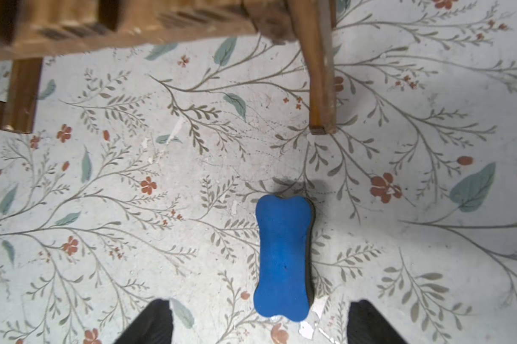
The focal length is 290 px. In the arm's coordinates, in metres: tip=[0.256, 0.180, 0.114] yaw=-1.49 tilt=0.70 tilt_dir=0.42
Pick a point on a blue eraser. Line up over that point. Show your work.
Blue eraser: at (284, 295)
Going straight down, the gripper lands at: (301, 267)
Offset right in the image: about -0.010 m
Offset up in the image: about -0.016 m
Image right, in the arm's axes = (cos(yaw), sin(yaw)) = (cos(-1.49), sin(-1.49)) = (0.081, -0.997)
Image up, in the arm's axes = (-sin(yaw), cos(yaw)) = (0.997, 0.081)
Move = offset right * image right + offset up * image up = -0.010 * (0.081, -0.997) + (-0.016) * (0.997, 0.081) = (-0.017, 0.009) m
New position = tip + move = (0.256, 0.180) + (-0.017, 0.009) = (0.239, 0.189) m
Distance to move = sqrt((-0.017)^2 + 0.009^2) = 0.019 m
Lined up before the move (within 0.02 m)? 0.019 < 0.02, so yes
